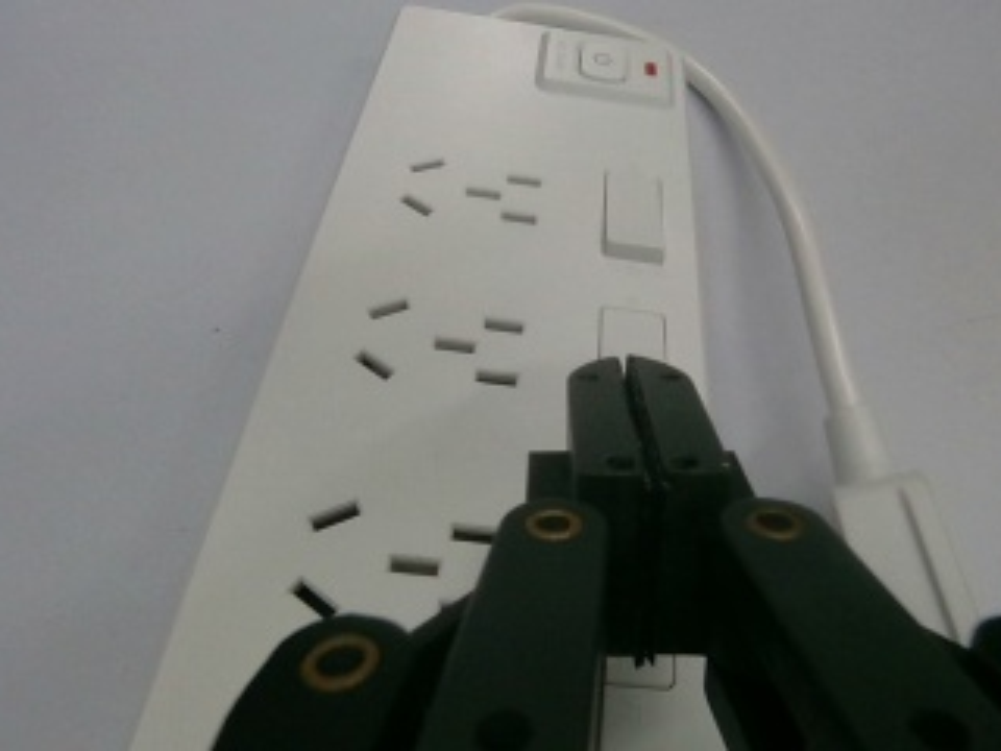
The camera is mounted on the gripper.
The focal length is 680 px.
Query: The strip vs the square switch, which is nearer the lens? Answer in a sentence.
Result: It looks like the strip is nearer.
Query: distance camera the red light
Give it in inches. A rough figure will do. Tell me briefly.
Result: Close to 7 inches.
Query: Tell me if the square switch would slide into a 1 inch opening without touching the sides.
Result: Yes.
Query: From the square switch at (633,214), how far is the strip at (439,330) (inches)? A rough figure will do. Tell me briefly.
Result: roughly 2 inches
